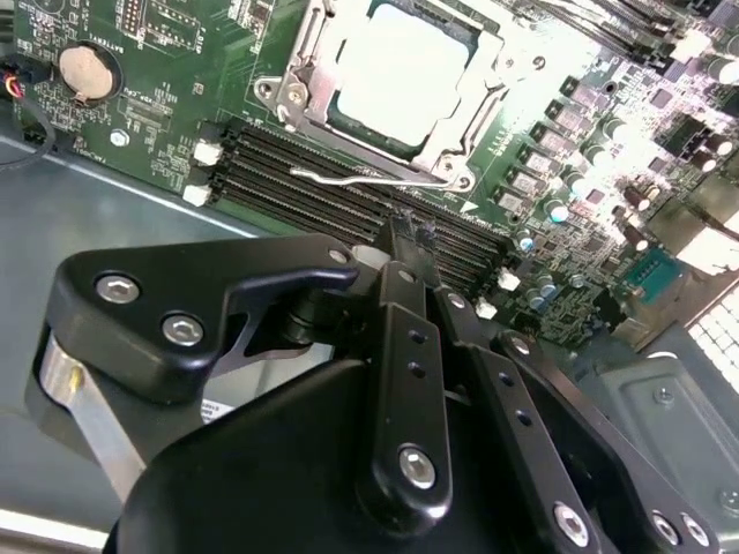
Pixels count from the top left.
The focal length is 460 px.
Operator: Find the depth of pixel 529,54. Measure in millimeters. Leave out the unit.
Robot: 175
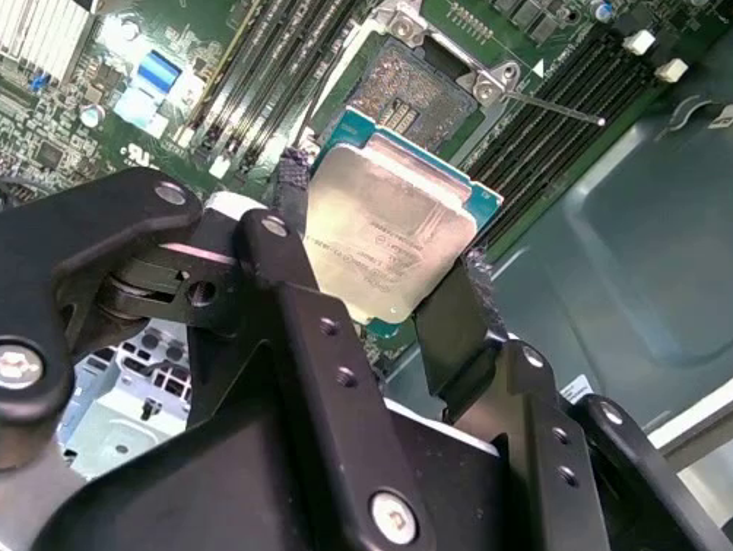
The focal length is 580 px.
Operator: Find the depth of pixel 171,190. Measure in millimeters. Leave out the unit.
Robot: 103
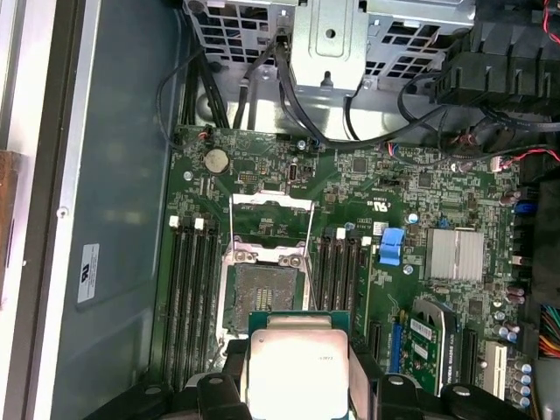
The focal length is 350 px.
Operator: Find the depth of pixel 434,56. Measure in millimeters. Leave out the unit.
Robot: 270
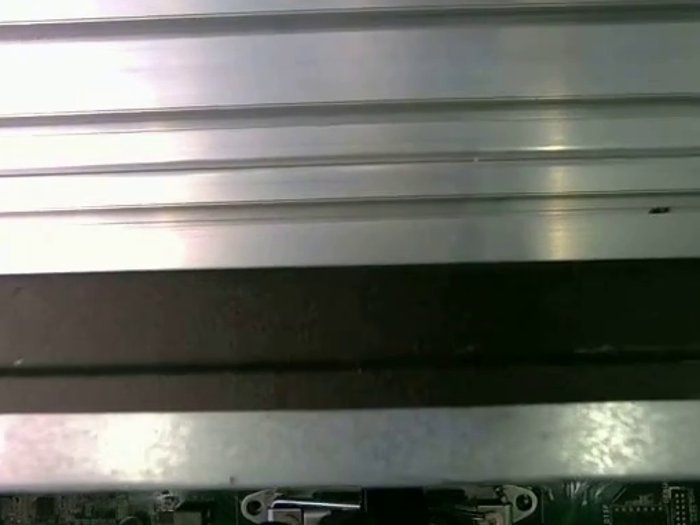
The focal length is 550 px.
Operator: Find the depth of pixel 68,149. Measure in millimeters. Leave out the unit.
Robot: 234
